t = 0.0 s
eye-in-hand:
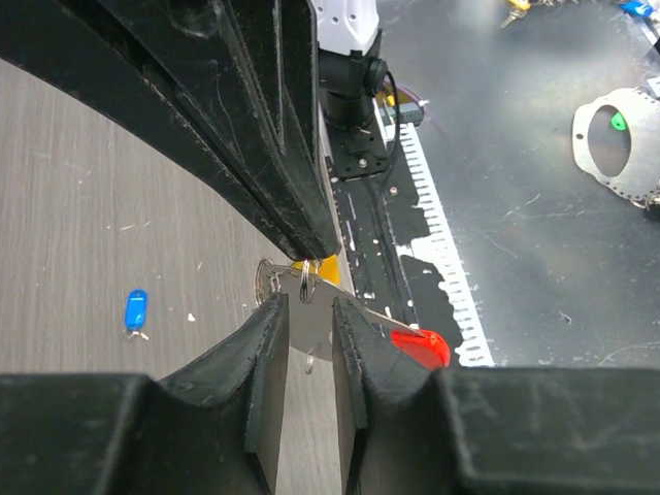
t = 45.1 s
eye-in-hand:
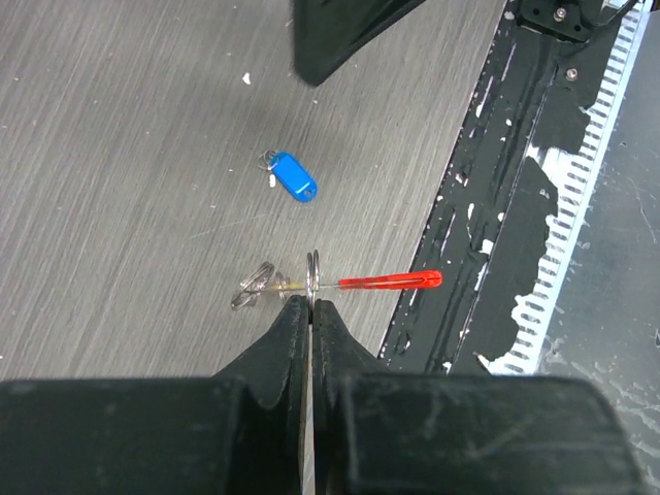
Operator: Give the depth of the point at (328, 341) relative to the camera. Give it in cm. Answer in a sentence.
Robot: The distance between the camera and the point at (328, 341) comes out to 10.1 centimeters.
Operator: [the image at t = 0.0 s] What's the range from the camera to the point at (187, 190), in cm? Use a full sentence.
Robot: Looking through the camera, the point at (187, 190) is about 58.2 centimeters away.
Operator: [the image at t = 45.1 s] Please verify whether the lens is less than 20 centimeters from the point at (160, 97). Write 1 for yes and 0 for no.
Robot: 0
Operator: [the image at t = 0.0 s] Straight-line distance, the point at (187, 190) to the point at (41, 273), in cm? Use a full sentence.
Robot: The straight-line distance between the point at (187, 190) and the point at (41, 273) is 20.6 centimeters.
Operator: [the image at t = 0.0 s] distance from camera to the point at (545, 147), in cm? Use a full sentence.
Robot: The point at (545, 147) has a depth from the camera of 59.2 centimeters.
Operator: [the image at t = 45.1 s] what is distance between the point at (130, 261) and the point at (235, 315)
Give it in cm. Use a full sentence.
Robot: As the crow flies, the point at (130, 261) to the point at (235, 315) is 9.8 centimeters.
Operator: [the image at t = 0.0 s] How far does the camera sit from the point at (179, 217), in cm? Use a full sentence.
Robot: In camera coordinates, the point at (179, 217) has a depth of 56.6 centimeters.
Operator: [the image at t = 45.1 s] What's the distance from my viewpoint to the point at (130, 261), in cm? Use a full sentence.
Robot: The camera sees the point at (130, 261) at a depth of 36.4 centimeters.
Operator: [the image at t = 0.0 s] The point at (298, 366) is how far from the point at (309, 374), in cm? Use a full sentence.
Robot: The direct distance between the point at (309, 374) and the point at (298, 366) works out to 1.5 centimeters.
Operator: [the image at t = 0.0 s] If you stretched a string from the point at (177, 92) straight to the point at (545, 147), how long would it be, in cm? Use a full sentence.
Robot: The point at (177, 92) and the point at (545, 147) are 59.6 centimeters apart.
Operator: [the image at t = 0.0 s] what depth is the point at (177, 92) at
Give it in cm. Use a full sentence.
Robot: The image puts the point at (177, 92) at a depth of 9.5 centimeters.
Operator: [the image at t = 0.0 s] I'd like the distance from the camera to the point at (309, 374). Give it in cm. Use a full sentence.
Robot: Along the camera's viewing axis, the point at (309, 374) is 48.1 centimeters out.
